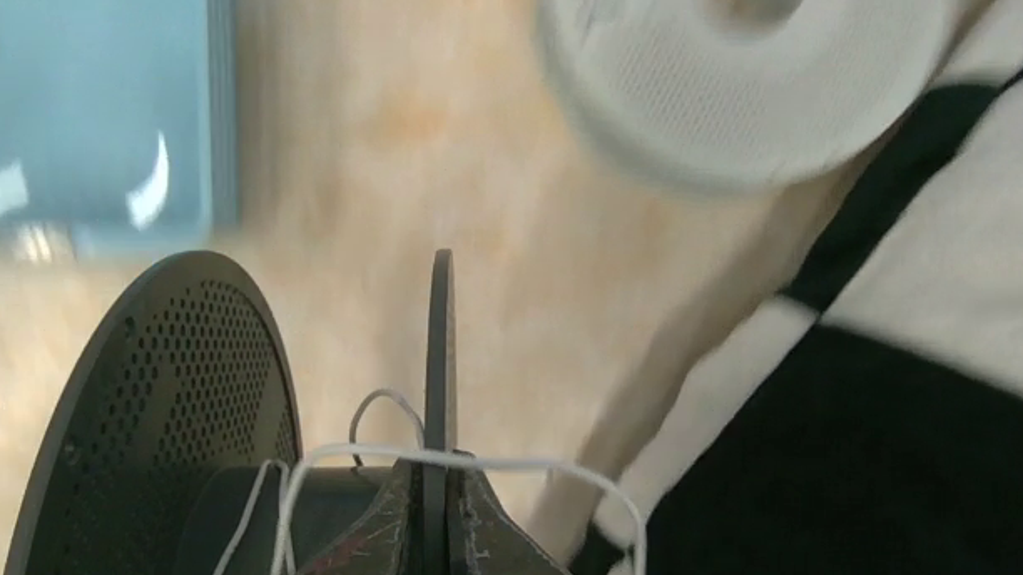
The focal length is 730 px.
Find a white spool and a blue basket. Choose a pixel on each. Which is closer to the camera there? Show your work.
White spool: pixel (737, 66), depth ≈ 35.0 cm
Blue basket: pixel (49, 61), depth ≈ 40.3 cm
Comparison: 35.0 < 40.3
Answer: white spool
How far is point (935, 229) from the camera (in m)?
0.32
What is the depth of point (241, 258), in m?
0.42
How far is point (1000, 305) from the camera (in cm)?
27.7
